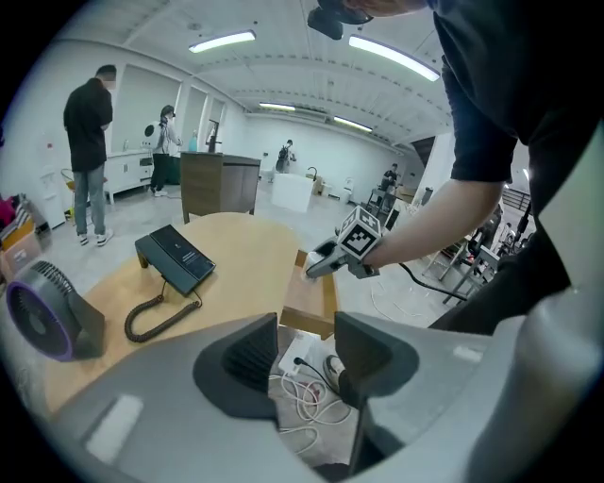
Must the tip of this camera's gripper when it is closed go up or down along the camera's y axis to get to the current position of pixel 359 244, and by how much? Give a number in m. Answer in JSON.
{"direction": "up", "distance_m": 0.052}

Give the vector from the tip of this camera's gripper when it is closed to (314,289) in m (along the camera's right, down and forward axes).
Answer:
(0.039, 0.136, 0.472)

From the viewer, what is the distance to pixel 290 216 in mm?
2303

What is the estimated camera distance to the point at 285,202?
8.590 feet

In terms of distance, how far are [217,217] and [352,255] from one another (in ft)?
2.19

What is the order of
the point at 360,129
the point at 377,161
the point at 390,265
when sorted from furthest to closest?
1. the point at 377,161
2. the point at 360,129
3. the point at 390,265

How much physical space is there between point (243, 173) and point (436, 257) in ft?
9.21

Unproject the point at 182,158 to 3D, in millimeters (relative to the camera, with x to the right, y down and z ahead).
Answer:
(-1023, -733, 878)

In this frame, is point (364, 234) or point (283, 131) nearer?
point (364, 234)

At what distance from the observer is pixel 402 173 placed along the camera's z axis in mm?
4527

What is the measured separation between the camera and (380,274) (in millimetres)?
1453

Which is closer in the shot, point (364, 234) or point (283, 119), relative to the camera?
point (364, 234)

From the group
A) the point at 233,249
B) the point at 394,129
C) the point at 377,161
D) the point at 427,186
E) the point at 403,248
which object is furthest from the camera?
the point at 377,161

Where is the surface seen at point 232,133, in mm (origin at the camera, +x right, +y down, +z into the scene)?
(-2420, -3797, 3842)

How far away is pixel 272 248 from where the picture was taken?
543 mm

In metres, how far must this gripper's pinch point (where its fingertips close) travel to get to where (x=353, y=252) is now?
0.20

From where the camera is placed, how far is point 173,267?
0.866ft

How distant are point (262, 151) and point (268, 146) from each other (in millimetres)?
276

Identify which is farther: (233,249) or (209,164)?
(209,164)

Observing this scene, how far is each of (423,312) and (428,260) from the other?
1847 millimetres

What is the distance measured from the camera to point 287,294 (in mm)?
507

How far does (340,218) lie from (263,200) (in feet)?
5.47

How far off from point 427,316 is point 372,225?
1.47 m

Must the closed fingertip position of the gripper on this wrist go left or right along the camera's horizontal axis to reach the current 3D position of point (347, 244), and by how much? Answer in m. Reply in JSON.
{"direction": "right", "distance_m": 0.081}

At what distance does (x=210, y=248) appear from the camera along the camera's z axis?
443 millimetres

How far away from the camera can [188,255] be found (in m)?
0.31

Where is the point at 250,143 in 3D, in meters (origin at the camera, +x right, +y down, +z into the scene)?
(-1.977, -3.763, 4.495)
